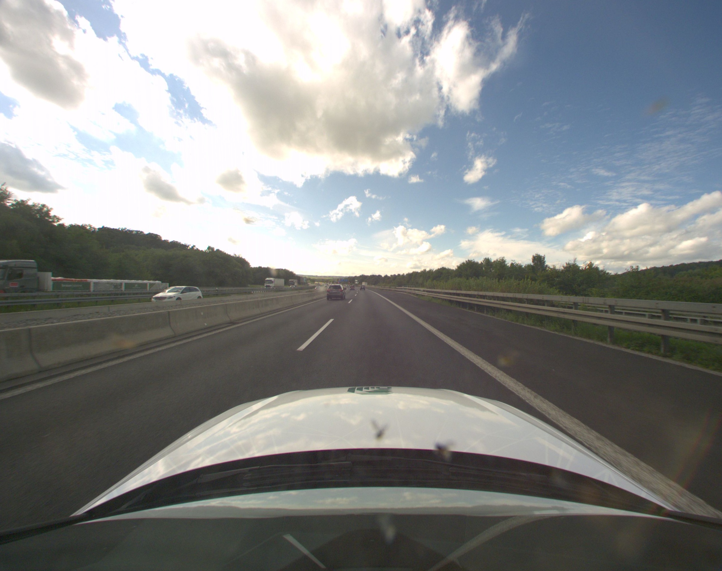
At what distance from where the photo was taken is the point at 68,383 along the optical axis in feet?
14.6

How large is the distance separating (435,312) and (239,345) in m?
10.4

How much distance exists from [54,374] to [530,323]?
13441 mm

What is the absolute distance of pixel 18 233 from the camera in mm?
31835

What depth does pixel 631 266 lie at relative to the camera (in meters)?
25.2

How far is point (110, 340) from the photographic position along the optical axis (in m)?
6.65

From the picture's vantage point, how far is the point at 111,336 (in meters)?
6.69

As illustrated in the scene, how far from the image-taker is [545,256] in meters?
70.6

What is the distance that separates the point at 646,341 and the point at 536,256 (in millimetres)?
76008

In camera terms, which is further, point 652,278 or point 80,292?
point 652,278

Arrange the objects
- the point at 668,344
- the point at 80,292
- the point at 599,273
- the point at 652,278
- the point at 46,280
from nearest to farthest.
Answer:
the point at 668,344, the point at 80,292, the point at 46,280, the point at 652,278, the point at 599,273

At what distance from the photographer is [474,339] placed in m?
7.50

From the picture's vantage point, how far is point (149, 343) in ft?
24.9

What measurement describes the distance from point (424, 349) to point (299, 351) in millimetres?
2990

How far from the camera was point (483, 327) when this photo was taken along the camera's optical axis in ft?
31.3

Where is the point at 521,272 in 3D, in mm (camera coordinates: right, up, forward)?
(38884, 2805, 67793)

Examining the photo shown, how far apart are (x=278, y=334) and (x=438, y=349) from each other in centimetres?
515

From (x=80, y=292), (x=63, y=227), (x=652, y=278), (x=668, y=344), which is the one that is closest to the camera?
(x=668, y=344)

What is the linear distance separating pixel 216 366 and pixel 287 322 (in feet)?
20.5

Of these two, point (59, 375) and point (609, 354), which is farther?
point (609, 354)

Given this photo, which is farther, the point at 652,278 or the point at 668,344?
the point at 652,278

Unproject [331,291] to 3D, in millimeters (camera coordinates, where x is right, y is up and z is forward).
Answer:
(-3538, -787, 27819)

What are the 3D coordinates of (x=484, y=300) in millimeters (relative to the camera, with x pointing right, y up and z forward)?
(6508, -915, 14811)
